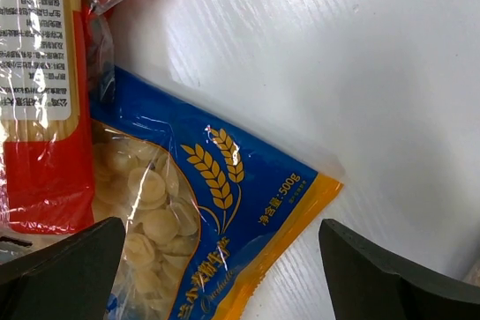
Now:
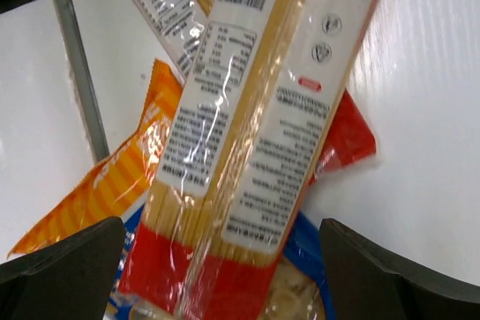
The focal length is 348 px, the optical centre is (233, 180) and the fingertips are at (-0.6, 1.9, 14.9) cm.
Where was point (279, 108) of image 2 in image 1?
out of view
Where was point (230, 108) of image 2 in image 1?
out of view
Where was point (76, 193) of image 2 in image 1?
out of view
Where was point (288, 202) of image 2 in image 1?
[54, 46]
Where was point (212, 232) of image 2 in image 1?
out of view
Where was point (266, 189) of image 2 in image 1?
[16, 37]
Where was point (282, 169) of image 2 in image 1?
[26, 5]
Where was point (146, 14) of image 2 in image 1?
out of view
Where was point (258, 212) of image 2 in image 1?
[21, 70]
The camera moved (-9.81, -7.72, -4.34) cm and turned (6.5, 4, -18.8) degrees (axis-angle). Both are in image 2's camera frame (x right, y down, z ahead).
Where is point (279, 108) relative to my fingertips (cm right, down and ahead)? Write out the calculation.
Same point in image 1: out of view, so can't triangulate
Estimated depth ≈ 18.7 cm
Right of the camera = (x − centre x) × depth ÷ focal length = (279 − 233) × 18.7 ÷ 348 = 2.5 cm
Down from the camera = (y − centre y) × depth ÷ focal length = (108 − 180) × 18.7 ÷ 348 = -3.9 cm
Offset = (right, down, depth) − fingertips = (2.5, -3.9, 18.7) − (-0.6, 1.9, 14.9) = (3.1, -5.8, 3.8) cm
Between the fingers? no
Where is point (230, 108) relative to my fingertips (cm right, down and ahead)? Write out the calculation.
Same point in image 1: out of view, so can't triangulate
Estimated depth ≈ 18.8 cm
Right of the camera = (x − centre x) × depth ÷ focal length = (230 − 233) × 18.8 ÷ 348 = -0.2 cm
Down from the camera = (y − centre y) × depth ÷ focal length = (108 − 180) × 18.8 ÷ 348 = -3.9 cm
Offset = (right, down, depth) − fingertips = (-0.2, -3.9, 18.8) − (-0.6, 1.9, 14.9) = (0.4, -5.8, 3.9) cm
Between the fingers? no
